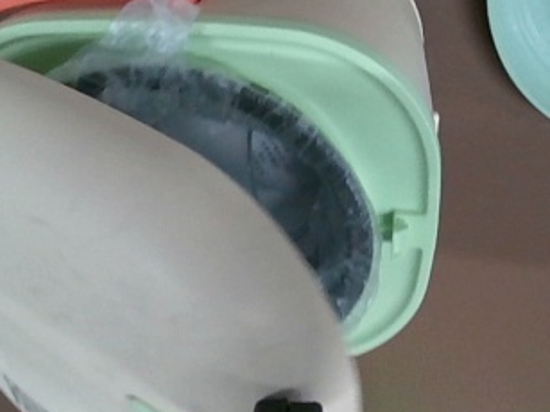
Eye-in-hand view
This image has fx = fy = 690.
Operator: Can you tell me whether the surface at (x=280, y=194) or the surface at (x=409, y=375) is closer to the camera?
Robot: the surface at (x=280, y=194)
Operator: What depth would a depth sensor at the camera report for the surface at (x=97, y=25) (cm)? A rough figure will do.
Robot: 23 cm
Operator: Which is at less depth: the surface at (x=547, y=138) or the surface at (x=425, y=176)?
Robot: the surface at (x=425, y=176)
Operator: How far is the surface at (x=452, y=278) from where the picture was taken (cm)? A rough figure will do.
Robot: 48 cm
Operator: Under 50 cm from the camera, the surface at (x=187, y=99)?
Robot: yep
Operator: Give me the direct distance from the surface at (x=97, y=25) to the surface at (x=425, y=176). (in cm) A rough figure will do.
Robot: 12 cm
